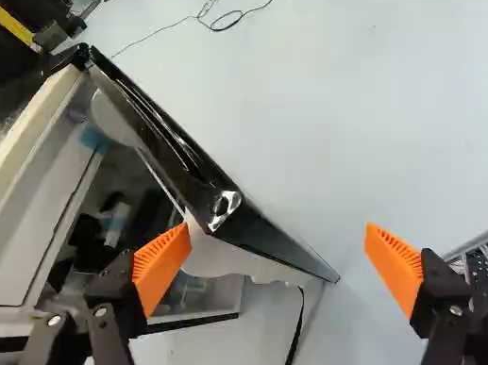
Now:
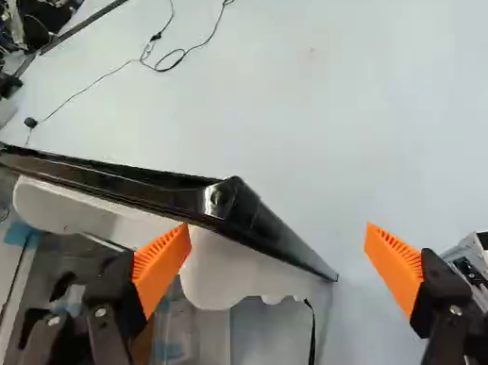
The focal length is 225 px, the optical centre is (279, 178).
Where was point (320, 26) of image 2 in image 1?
[387, 4]
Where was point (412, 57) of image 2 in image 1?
[483, 49]
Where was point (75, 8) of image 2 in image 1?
out of view
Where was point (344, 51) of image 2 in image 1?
[408, 33]
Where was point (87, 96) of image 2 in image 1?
[144, 46]
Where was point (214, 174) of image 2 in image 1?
[252, 136]
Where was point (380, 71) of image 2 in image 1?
[444, 59]
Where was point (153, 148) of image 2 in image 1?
[198, 103]
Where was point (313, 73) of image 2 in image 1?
[370, 51]
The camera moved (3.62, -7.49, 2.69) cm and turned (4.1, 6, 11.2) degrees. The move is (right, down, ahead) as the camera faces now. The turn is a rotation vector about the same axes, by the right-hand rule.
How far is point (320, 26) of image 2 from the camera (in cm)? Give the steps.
In image 1: (387, 4)
Lens distortion: small
Without the rotation = (387, 4) rotated by (-4.1, -6, -11.2) degrees = (324, 20)
Disparity in y = 20 - 26 = -6 px, too small to triangulate
Depth: about 156.2 cm
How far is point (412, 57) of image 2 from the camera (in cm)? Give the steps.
In image 1: (483, 49)
Lens distortion: too large to triangulate
Depth: about 119.4 cm
